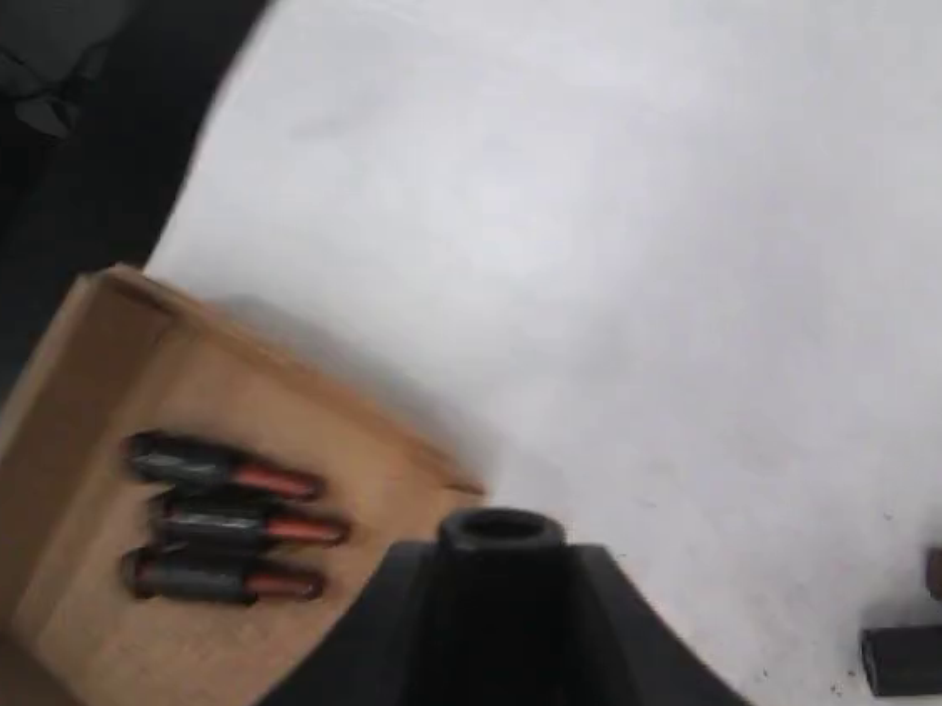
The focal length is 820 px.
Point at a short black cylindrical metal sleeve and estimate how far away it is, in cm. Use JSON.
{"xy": [914, 660], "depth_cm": 25.5}
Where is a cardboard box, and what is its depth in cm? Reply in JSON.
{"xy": [94, 685], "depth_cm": 32.9}
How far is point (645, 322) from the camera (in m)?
0.31
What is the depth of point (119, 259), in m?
0.39
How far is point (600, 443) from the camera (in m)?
0.31
